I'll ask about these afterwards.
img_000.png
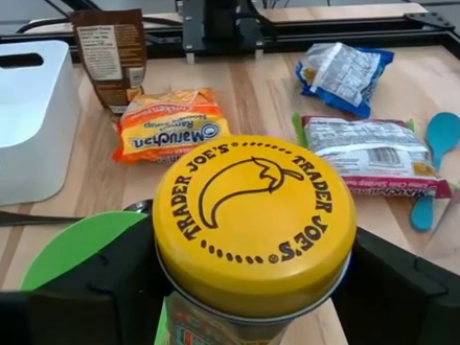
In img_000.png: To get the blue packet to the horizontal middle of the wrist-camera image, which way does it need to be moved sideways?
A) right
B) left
B)
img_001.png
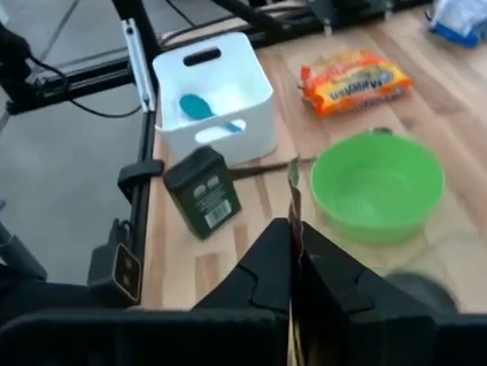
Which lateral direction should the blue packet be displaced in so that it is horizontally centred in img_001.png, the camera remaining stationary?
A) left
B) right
A)
